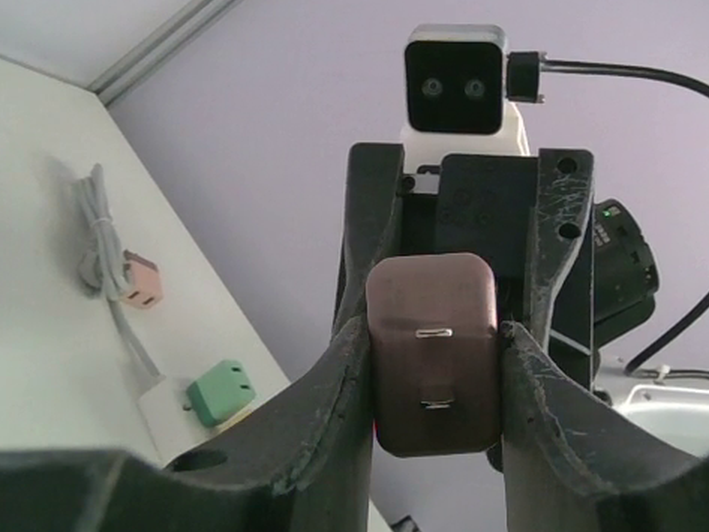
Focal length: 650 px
Which is nearer in depth, point [409, 191] or point [696, 453]? -> Point [409, 191]
Say how far point [42, 23] is from point [78, 251]. -> ~31.1 centimeters
Tell me how far into the scene point [165, 376] sits, measured from the camera. -> ~60.1 centimeters
